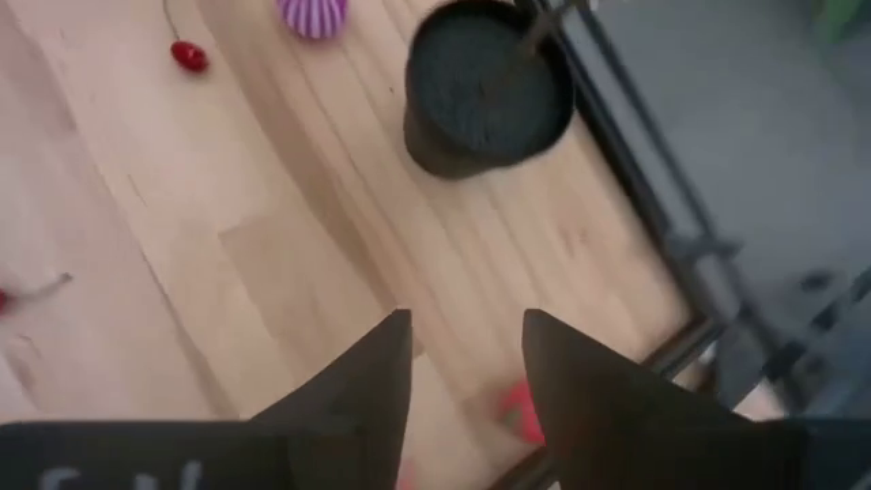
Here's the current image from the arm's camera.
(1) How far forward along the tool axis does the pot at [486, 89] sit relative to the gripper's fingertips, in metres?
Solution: 0.226 metres from the fingertips.
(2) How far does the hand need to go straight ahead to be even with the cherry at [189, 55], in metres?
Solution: 0.253 metres ahead.
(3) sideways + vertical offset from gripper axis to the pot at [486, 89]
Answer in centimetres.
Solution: The alignment correction needed for the pot at [486, 89] in gripper coordinates is 2.7 centimetres to the right and 5.1 centimetres up.
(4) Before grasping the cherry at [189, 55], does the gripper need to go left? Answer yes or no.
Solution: yes
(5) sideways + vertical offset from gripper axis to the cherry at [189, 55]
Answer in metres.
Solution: It's 0.187 metres to the left and 0.075 metres up.
